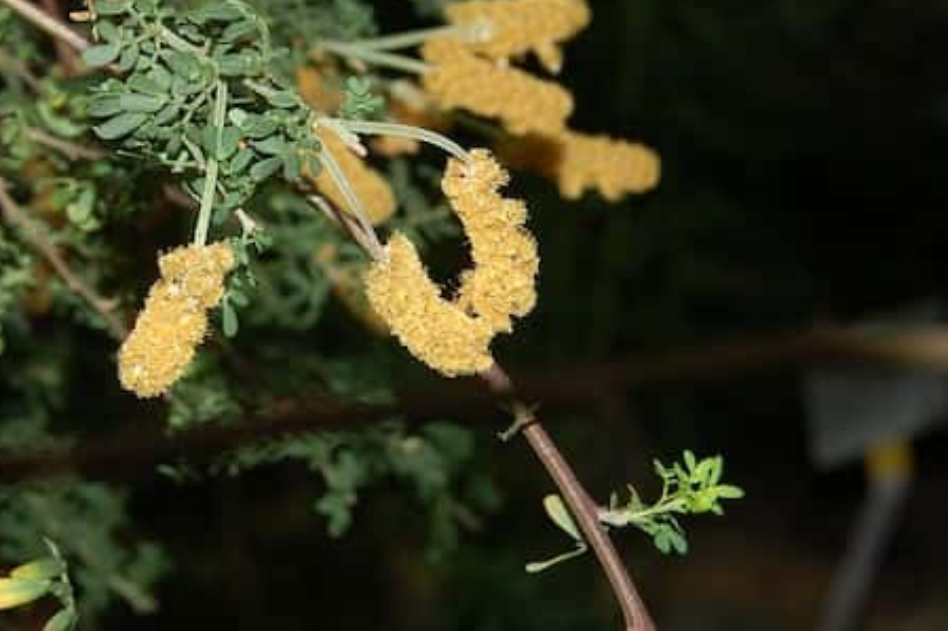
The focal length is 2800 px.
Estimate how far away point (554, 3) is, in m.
0.579
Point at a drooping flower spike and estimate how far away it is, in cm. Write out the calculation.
Position in the image: (174, 317)
Edge pixels: (136, 393), (214, 243)
Apparent size = sqrt((214 - 136)**2 + (393 - 243)**2) = 169 px
Actual size ~ 2.6 cm
Distance from the camera = focal length * actual size / apparent size = 2800 * 2.6 / 169 = 43.1 cm
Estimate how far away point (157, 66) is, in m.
0.451
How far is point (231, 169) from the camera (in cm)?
44.7
